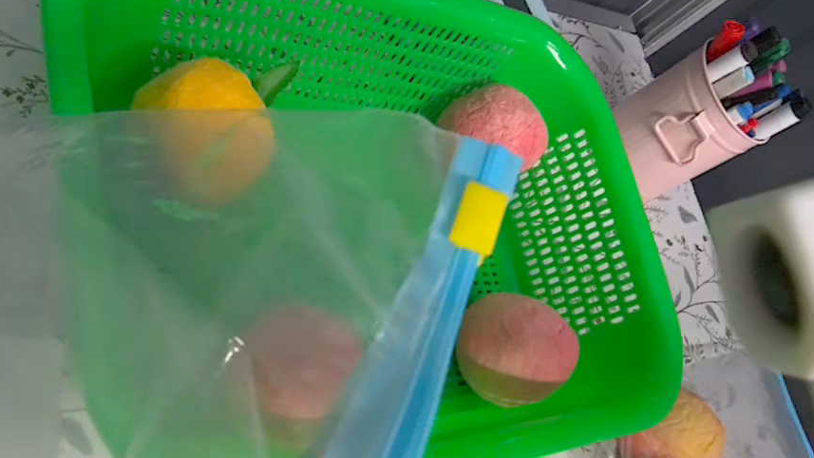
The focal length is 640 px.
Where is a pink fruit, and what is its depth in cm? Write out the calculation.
Position in the image: (516, 343)
Edge pixels: (502, 406), (532, 298)
Apparent size = √((532 − 502)² + (406 − 298)²) = 112 px
Physical size ≈ 6.4 cm
Distance from the camera = focal length × physical size / apparent size = 640 × 6.4 / 112 = 36.6 cm
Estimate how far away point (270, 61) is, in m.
0.372
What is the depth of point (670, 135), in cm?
53.9
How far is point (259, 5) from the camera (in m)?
0.336
